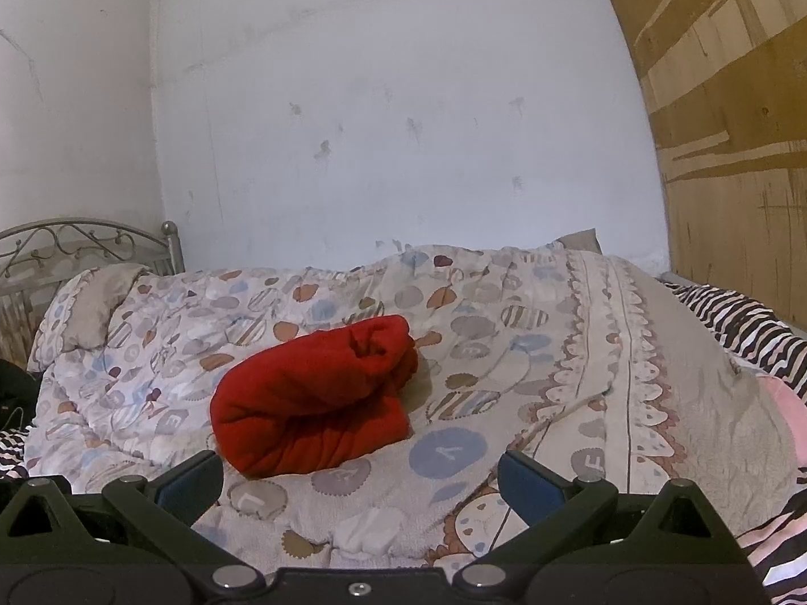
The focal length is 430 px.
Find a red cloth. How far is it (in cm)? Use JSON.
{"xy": [315, 401], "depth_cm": 36.4}
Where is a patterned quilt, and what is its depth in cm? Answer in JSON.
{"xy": [568, 358], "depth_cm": 48.0}
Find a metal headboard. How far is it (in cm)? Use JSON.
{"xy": [12, 278], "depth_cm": 118.6}
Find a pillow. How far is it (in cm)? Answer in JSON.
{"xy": [75, 322], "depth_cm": 93.5}
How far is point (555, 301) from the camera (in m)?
0.667
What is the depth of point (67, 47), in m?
1.270
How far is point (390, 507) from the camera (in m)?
0.293
